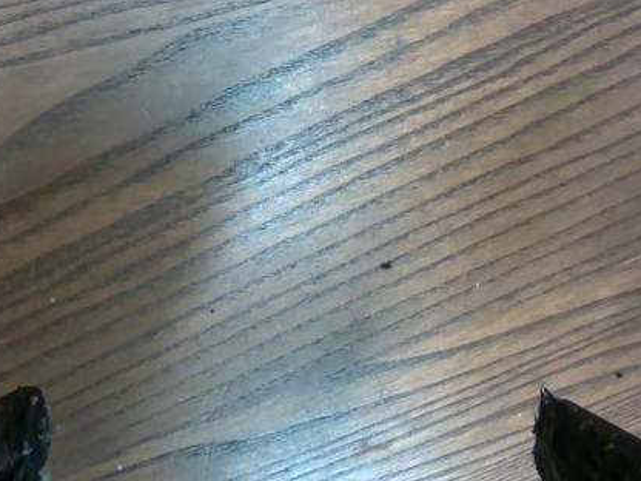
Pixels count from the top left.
the surface at x=529, y=87 range from camera: 177 mm
the surface at x=461, y=141 camera depth: 173 mm
measured depth of the surface at x=214, y=247: 157 mm
range the surface at x=529, y=87 to the surface at x=221, y=122: 108 mm
camera-to-surface at x=48, y=76 distance: 139 mm
the surface at x=273, y=57 z distance from camera: 154 mm
